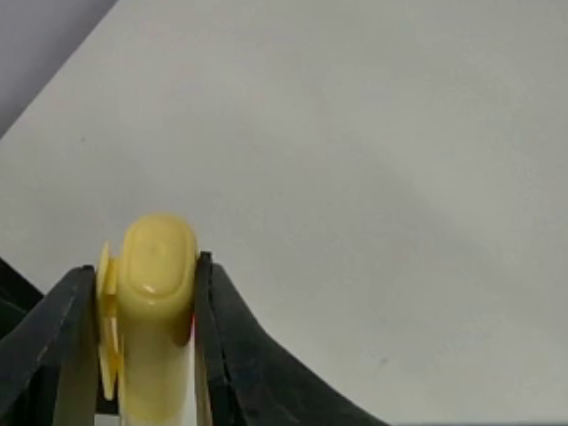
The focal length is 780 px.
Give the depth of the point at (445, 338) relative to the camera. 0.367m.
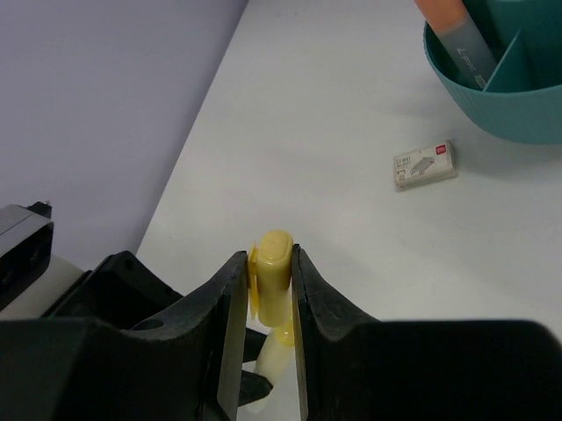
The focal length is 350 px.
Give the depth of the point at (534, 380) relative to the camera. 0.030m.
